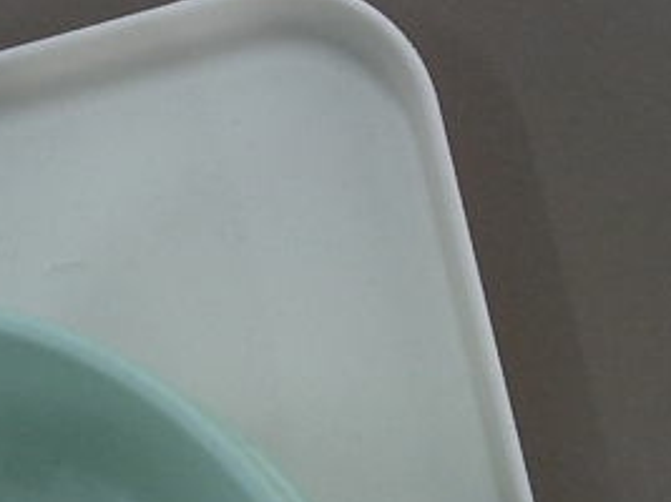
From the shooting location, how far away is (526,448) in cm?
24.9

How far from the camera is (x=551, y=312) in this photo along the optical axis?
24.7 cm

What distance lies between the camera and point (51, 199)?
26.2 centimetres

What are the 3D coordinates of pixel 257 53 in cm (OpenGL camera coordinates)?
(-1.7, 4.3, -25.3)

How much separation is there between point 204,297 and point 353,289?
1.30 inches

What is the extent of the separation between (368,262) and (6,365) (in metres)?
0.078

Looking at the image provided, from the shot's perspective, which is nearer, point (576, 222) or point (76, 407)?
point (76, 407)

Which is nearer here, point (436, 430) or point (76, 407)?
point (76, 407)

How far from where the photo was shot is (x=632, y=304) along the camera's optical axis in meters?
0.245

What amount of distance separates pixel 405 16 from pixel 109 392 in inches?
4.00

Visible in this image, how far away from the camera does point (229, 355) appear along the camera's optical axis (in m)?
0.255

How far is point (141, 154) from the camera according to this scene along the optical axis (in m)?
0.258

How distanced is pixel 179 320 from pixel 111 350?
1.7cm

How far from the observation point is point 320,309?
0.827ft

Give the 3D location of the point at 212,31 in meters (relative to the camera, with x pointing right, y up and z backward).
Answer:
(-0.027, 0.049, -0.253)

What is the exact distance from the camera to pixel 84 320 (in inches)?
10.27

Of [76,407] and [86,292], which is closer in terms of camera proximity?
[76,407]

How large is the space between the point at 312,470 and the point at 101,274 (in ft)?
0.209

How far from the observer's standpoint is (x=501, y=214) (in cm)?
24.8

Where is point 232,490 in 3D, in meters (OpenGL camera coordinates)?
(-0.020, -0.045, -0.224)

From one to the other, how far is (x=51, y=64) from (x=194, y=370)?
0.251 feet
